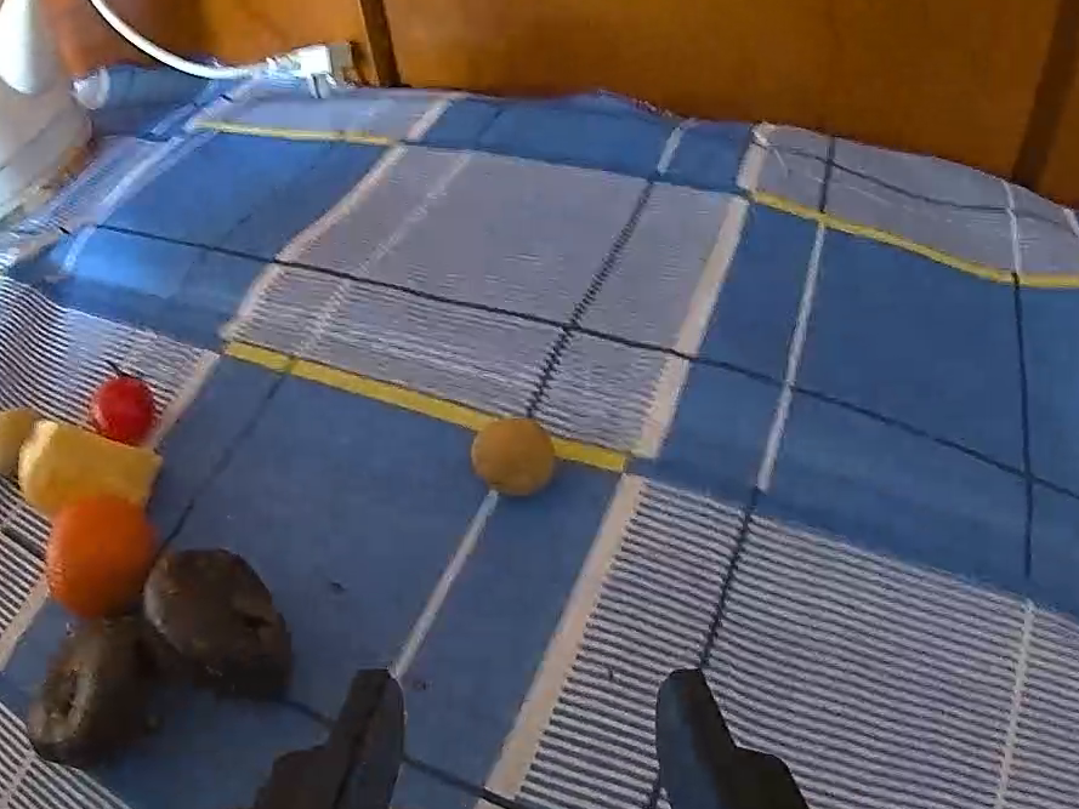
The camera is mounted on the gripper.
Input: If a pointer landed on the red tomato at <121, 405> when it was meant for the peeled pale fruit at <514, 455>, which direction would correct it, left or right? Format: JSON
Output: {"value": "right"}
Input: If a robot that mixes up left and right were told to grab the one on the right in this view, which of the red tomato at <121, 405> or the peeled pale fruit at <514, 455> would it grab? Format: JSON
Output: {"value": "the red tomato"}
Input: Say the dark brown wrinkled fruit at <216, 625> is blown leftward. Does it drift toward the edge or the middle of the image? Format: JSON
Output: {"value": "the edge"}
